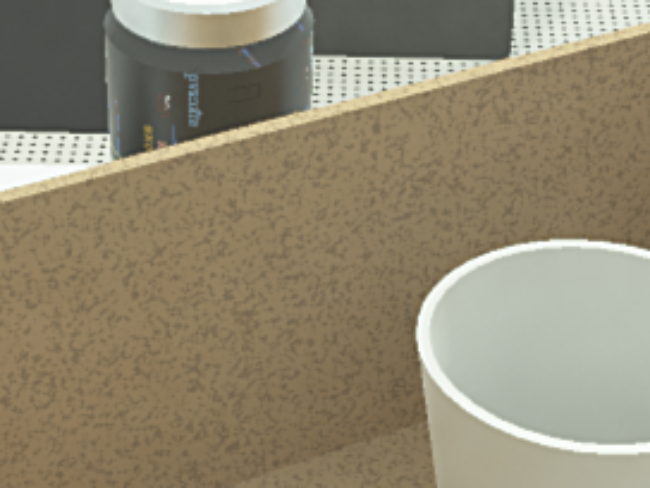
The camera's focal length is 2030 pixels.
How much deeper does the spot at pixel column 118, row 120 sit in the image than the spot at pixel column 46, row 185? Use cm. Roughly is fine. Spell it out.
Ten centimetres.
The cup at column 593, row 379 — depth? Use cm. Roughly is fine. Spell it out.
Fifty-six centimetres.
Where along the depth axis is the spot at pixel column 70, row 27, counting from the camera? Use cm. Roughly is fine. Spell it out.
Two hundred thirty-one centimetres.
